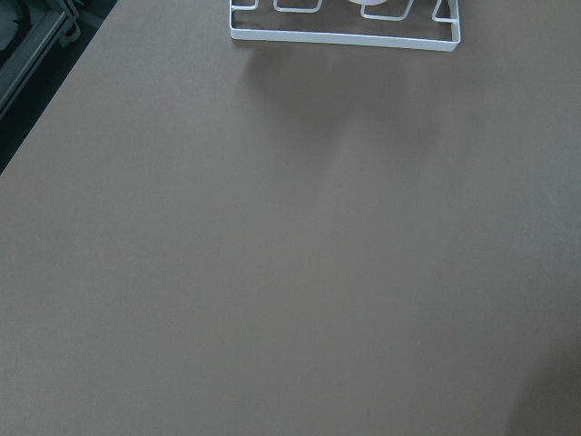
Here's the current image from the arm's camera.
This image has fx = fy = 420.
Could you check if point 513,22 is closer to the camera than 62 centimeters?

Yes.

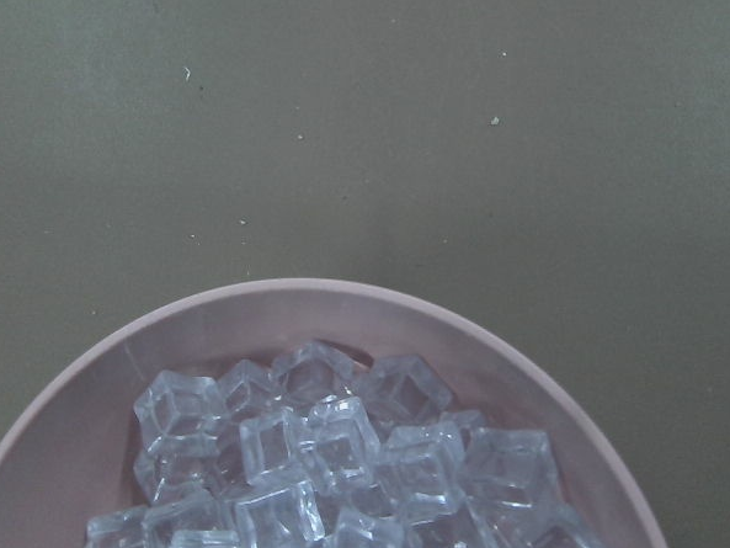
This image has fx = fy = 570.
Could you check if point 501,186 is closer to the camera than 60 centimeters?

Yes.

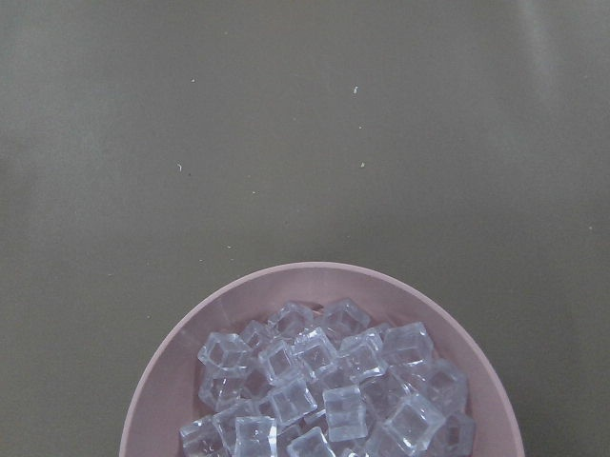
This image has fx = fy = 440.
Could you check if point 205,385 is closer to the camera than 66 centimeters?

Yes.

